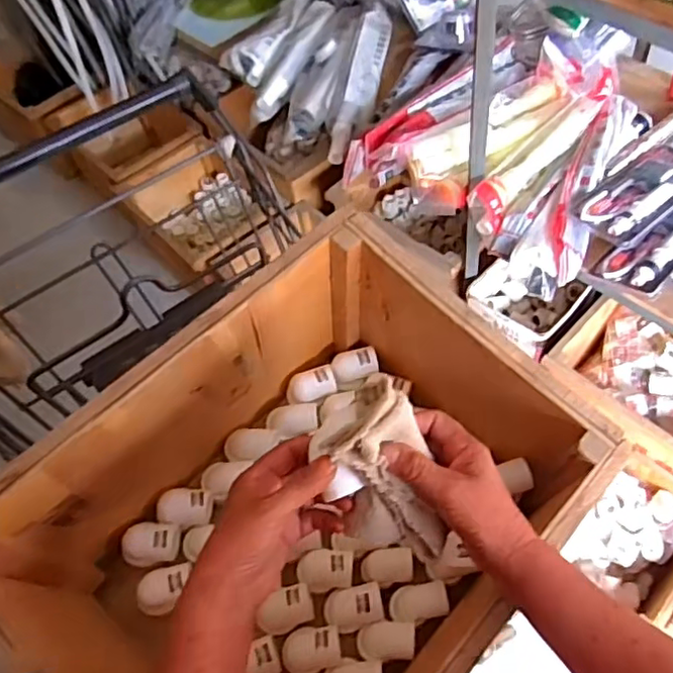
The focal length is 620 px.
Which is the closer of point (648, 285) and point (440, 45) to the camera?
point (648, 285)

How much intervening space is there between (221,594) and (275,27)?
1.359 meters

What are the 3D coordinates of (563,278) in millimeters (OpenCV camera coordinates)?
(422, -104, 1090)

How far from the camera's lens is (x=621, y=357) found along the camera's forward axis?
4.549 feet

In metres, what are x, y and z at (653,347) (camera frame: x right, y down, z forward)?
(0.749, 0.027, 1.359)

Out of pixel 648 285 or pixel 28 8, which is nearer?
pixel 648 285

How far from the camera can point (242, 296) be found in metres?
0.546

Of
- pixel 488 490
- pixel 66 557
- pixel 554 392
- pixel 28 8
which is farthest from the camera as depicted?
pixel 28 8

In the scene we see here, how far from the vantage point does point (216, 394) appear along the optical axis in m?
0.635

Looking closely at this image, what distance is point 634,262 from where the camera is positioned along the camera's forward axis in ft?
3.397

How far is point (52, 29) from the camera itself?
5.656ft

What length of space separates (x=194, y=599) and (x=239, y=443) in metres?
0.303

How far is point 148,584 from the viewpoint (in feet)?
2.100

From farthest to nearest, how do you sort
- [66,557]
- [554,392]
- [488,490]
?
[66,557] > [554,392] > [488,490]

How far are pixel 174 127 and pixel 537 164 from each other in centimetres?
140.0

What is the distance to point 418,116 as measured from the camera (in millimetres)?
1199

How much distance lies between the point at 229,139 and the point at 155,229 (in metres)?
0.988

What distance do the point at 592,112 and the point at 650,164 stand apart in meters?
0.148

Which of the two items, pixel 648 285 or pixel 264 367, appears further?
pixel 648 285

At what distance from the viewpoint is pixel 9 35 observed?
178.6 cm

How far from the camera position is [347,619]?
62.2 cm

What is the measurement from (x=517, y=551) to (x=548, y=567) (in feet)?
0.072

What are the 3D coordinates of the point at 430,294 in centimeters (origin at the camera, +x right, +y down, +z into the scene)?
(8.8, -3.6, 54.8)
